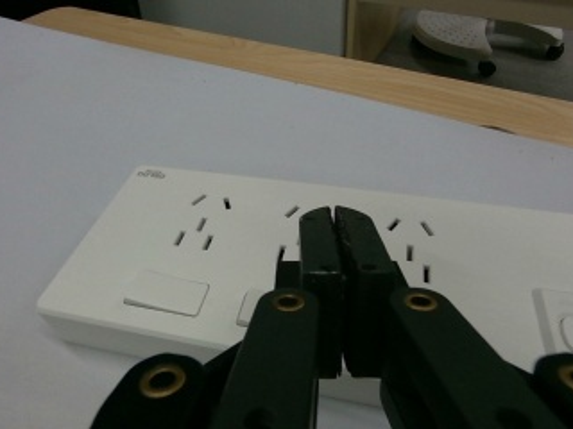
Give a pixel on the power strip, and its distance along the optical axis in cm.
Answer: <179, 256>, 15.6 centimeters
the rocker switch at <163, 295>, width
Answer: 1.3 centimeters
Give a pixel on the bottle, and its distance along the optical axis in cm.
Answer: Bottle not visible
